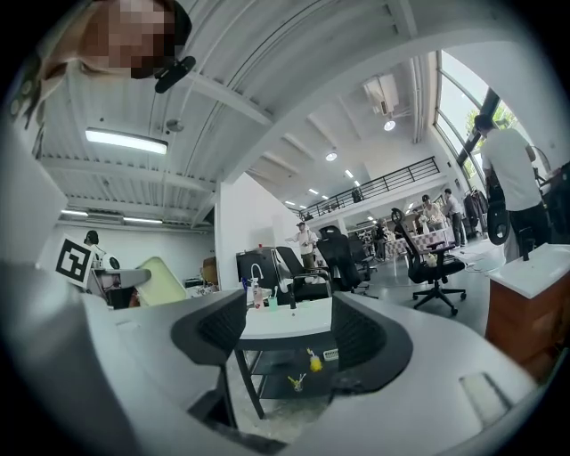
distance camera the spot at (298,179)
No need to be exact.
7.7 m
distance camera the spot at (294,199)
No need to be exact.
8.2 m
distance camera the spot at (228,219)
No need to be exact.
2.2 m
distance camera the spot at (176,192)
No need to be exact.
2.6 m
distance camera the spot at (304,149)
No need to be exact.
6.1 m
distance camera the spot at (285,168)
No need to be exact.
7.2 m
Could you check if the spot at (318,290) is closer to the camera than 0.71 m? Reply YES or NO.
NO
Distance, the spot at (304,149) to the spot at (176,192)? No need to be exact.
5.7 m
